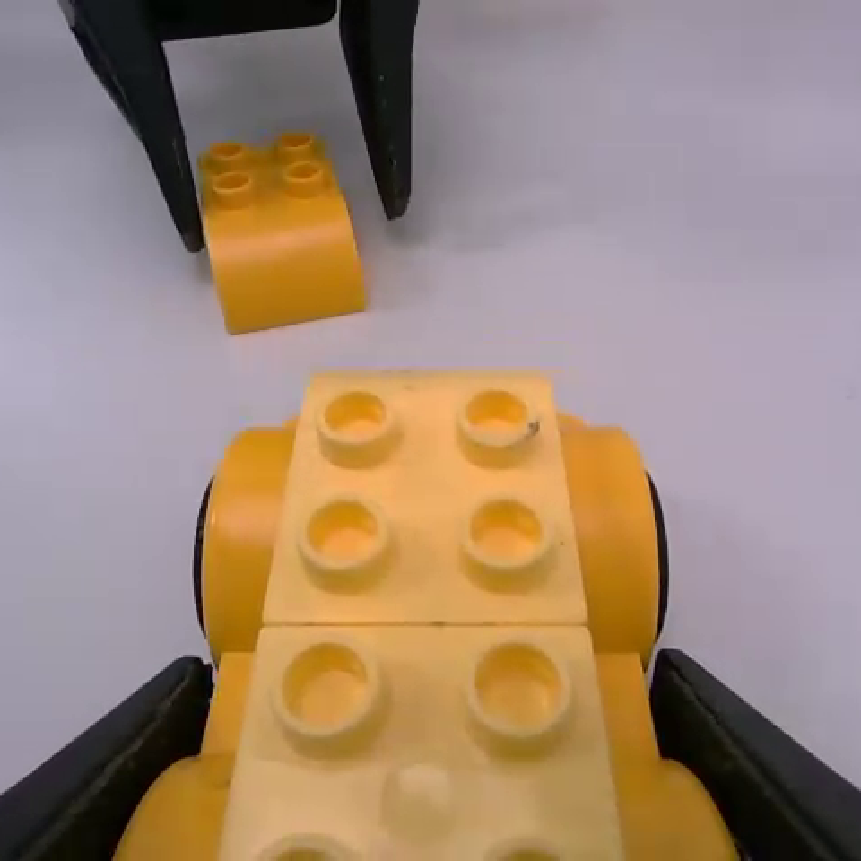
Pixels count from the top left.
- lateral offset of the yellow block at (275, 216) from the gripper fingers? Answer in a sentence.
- The lateral move that lines the hand up with the yellow block at (275, 216) is 3.5 centimeters left.
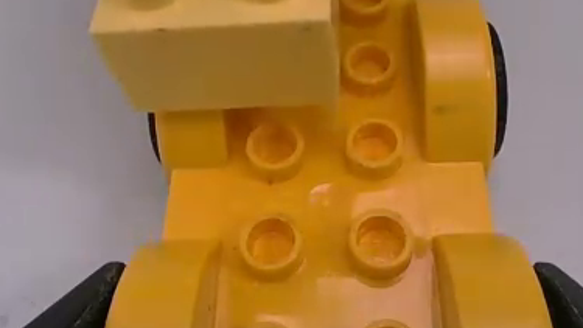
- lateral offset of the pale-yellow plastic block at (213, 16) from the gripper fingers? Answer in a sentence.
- The lateral move that lines the hand up with the pale-yellow plastic block at (213, 16) is 1.4 centimeters left.
